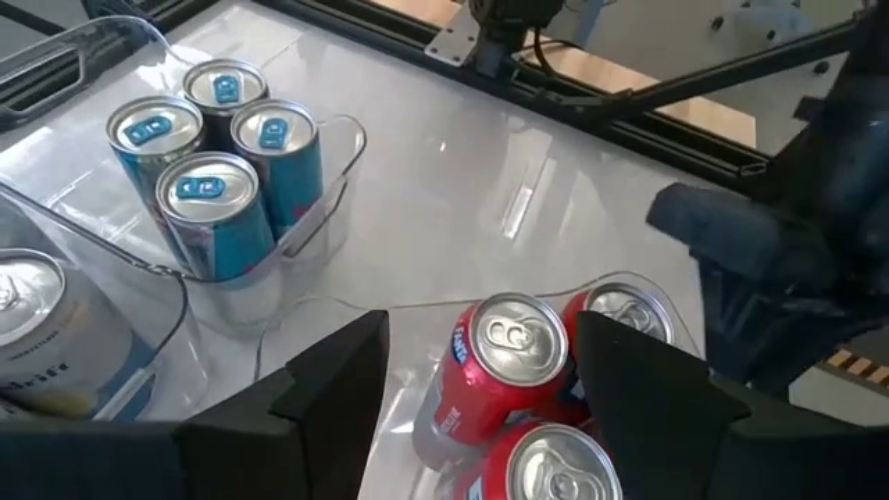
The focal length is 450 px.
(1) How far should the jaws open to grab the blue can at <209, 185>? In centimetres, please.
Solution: My estimate is 4.7 cm.
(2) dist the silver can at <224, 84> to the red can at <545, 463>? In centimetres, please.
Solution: Roughly 27.1 cm.
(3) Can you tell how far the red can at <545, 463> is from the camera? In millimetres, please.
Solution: That's 213 mm.
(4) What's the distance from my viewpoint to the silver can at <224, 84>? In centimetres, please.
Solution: Estimated at 26.1 cm.
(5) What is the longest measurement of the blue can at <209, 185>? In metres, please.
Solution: It's about 0.069 m long.
